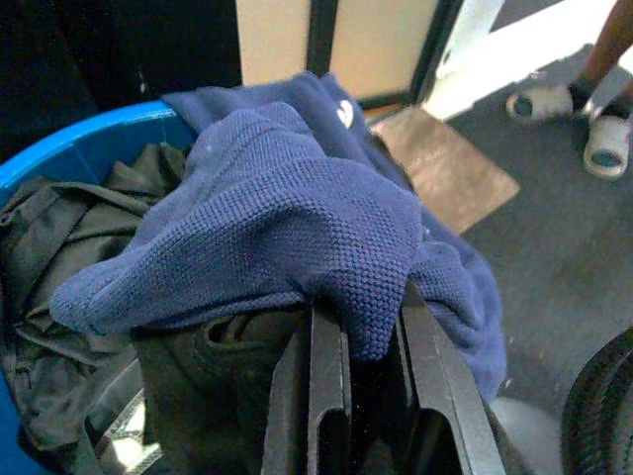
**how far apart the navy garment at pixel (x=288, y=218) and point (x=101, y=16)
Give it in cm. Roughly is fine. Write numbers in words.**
Twenty-six centimetres.

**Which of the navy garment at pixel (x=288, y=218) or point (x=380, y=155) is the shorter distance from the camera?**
The navy garment at pixel (x=288, y=218).

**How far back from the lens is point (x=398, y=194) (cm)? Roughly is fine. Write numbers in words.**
Ten centimetres.

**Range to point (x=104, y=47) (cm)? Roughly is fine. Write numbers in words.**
Twenty-seven centimetres.

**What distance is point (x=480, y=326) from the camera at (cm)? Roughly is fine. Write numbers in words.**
Thirteen centimetres.

